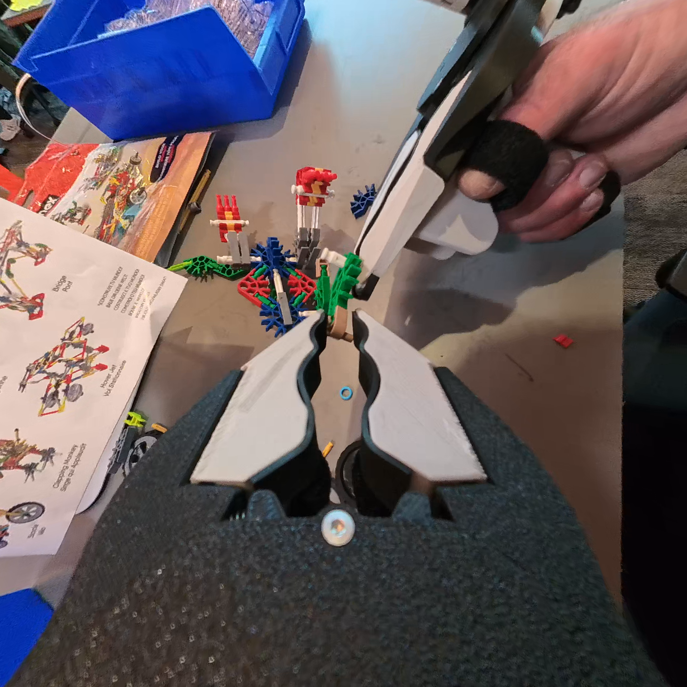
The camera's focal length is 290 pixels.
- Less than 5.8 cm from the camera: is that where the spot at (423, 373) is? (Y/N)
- N
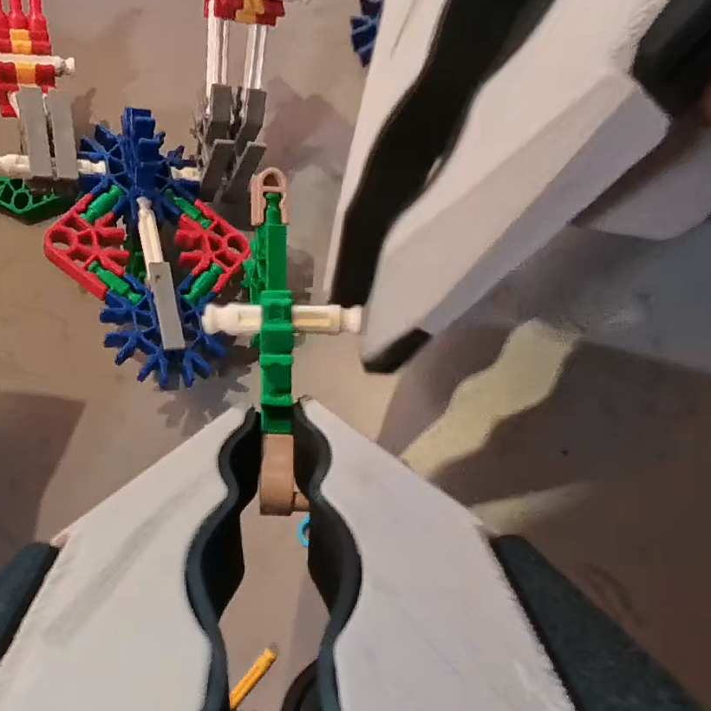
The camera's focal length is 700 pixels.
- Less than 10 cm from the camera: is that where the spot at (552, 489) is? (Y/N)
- N
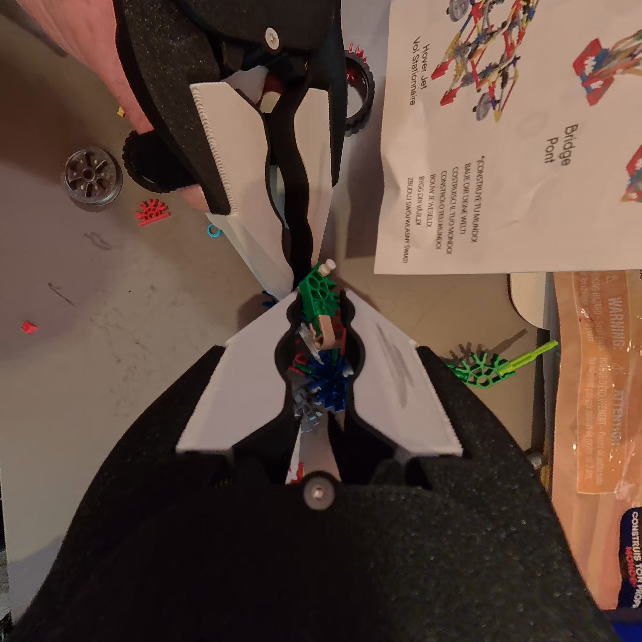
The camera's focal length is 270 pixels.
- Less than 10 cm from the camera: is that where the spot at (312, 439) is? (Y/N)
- N
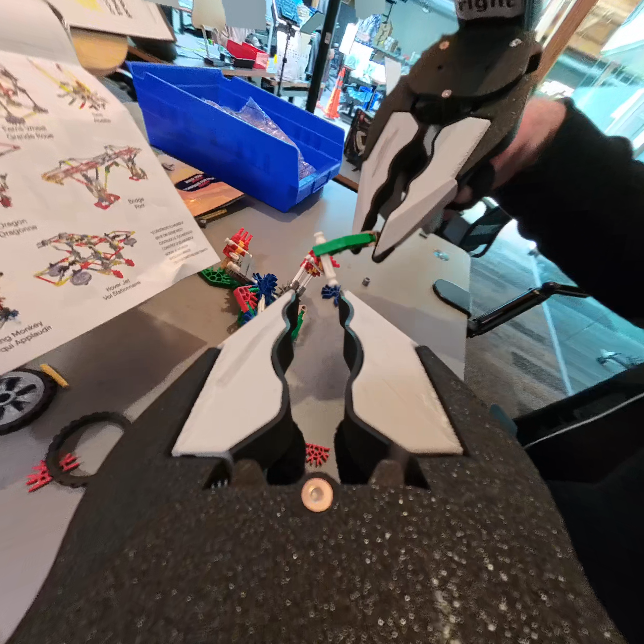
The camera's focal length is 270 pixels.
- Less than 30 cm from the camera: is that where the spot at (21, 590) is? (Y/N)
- Y
